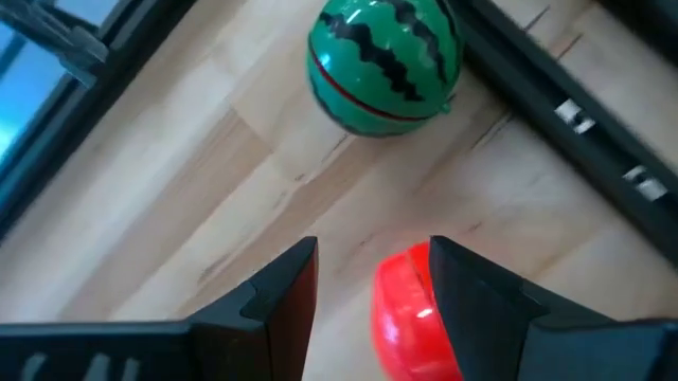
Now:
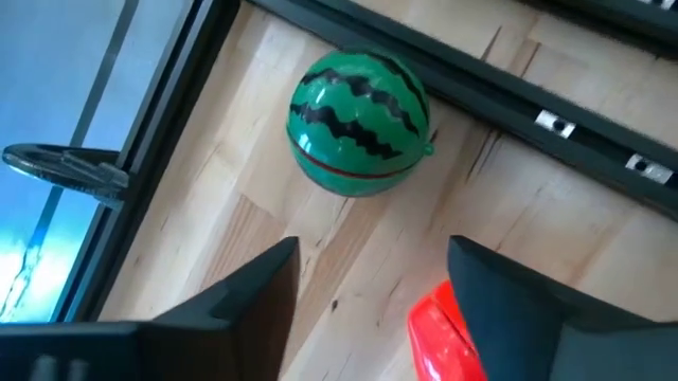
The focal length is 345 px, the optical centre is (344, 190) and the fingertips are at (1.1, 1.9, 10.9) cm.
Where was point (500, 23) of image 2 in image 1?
[550, 2]
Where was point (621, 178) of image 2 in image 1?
[615, 186]
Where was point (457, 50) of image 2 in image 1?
[503, 12]
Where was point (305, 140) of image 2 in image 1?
[327, 57]
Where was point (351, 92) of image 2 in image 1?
[394, 16]
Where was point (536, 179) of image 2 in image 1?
[535, 168]
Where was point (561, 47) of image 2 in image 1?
[604, 44]
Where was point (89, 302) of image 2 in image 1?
[31, 177]
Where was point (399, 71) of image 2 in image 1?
[447, 13]
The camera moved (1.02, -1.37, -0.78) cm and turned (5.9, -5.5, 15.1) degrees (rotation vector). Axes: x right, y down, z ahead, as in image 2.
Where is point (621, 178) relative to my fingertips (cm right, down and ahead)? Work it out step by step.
In image 1: (615, 186)
Lens distortion: small
Corrected for the turn = (615, 186) rotated by (-5.9, 5.5, -15.1) degrees = (664, 142)
Parallax in x = 664 − 621 = 43 px
Pixels from centre = 664 − 344 = 320 px
Depth = (focal length × move right − pixels from centre × move ahead) ÷ parallax = (345 × 1.02 − 320 × (-0.78)) ÷ 43 = (351.9 − (-249.6)) ÷ 43 = 601.5 ÷ 43 = 14.0 cm
Right of the camera ≈ 11.4 cm
Down from the camera ≈ -0.5 cm
From the fingertips = (right, down, depth) − fingertips = (11.4, -0.5, 14.0) − (1.1, 1.9, 10.9) = (10.3, -2.4, 3.1) cm
If I closed now, would that point be between the fingertips? no
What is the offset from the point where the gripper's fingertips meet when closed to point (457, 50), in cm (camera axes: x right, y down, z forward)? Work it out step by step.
In image 1: (503, 12)
Lens distortion: small
Corrected for the turn = (503, 12) rotated by (-5.9, 5.5, -15.1) degrees = (487, 10)
Parallax in y = 10 − 50 = -40 px
Pixels from centre = 10 − 190 = -180 px
Depth = (focal length × move down − pixels from centre × move ahead) ÷ parallax = (345 × (-1.37) − (-180) × (-0.78)) ÷ (-40) = (-472.65 − 140.4) ÷ (-40) = -613.05 ÷ (-40) = 15.3 cm
Right of the camera = (x − centre x) × depth ÷ focal length = (457 − 344) × 15.3 ÷ 345 = 5.0 cm
Down from the camera = (y − centre y) × depth ÷ focal length = (50 − 190) × 15.3 ÷ 345 = -6.2 cm
From the fingertips = (right, down, depth) − fingertips = (5.0, -6.2, 15.3) − (1.1, 1.9, 10.9) = (3.9, -8.1, 4.4) cm
If I closed now, would that point be between the fingertips? no
